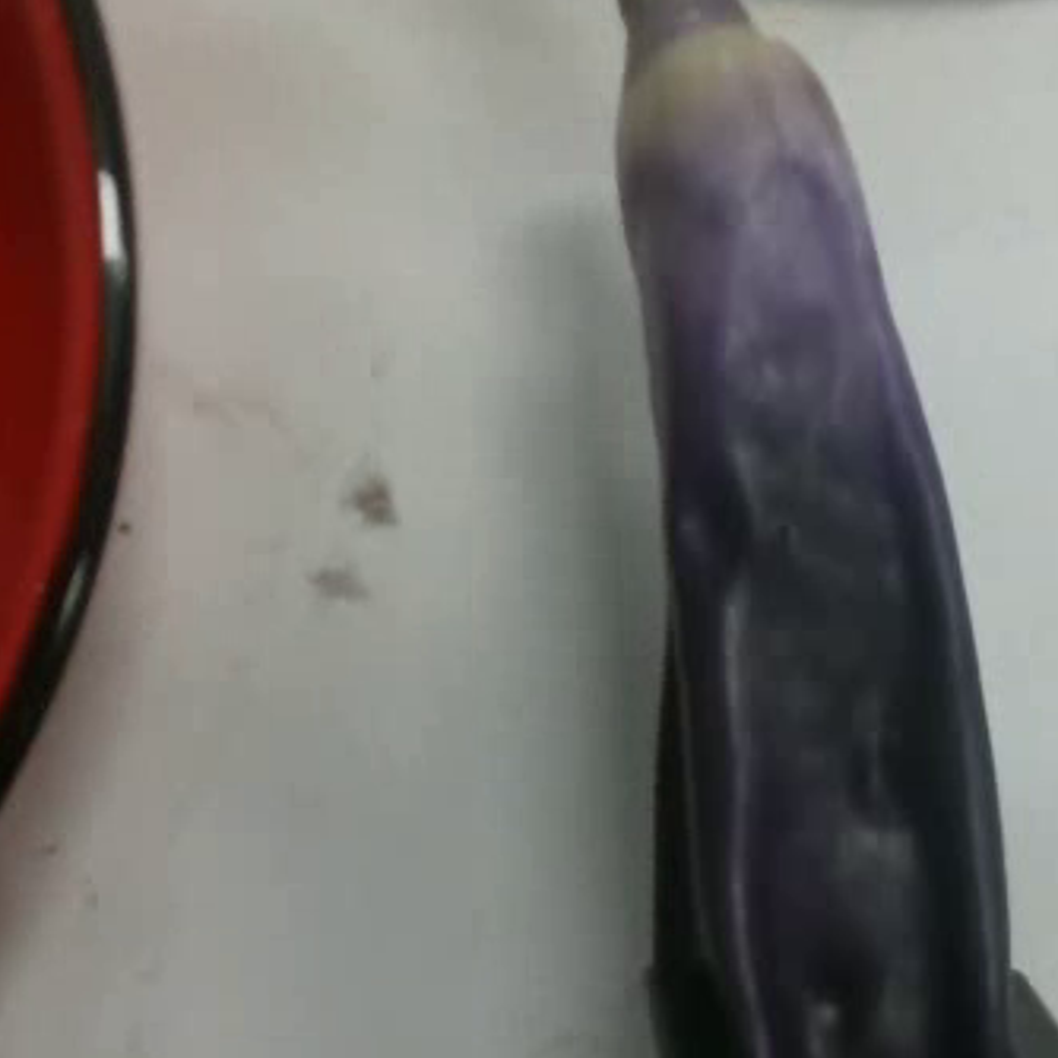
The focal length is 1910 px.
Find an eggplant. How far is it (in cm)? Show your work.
Location: (844, 825)
Edge pixels: (674, 679), (974, 652)
Size in pixels = sqrt((974 - 674)^2 + (679 - 652)^2) = 301 px
Physical size ≈ 2.6 cm
Distance = focal length * physical size / size in pixels = 1910 * 2.6 / 301 = 16.5 cm
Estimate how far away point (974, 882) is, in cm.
16.1
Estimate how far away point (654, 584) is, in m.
0.242
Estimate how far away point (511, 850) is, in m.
0.242
